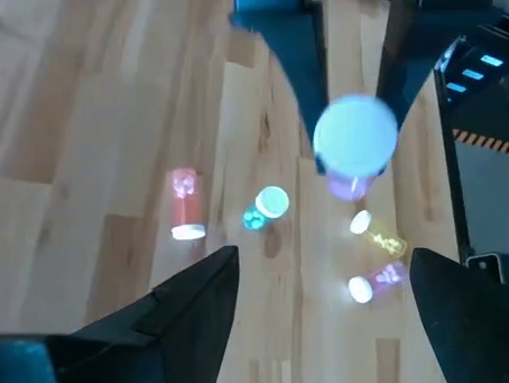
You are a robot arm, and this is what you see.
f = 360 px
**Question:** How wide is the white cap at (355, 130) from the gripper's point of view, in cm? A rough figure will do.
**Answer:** 3 cm

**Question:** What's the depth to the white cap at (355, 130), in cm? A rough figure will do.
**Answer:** 12 cm

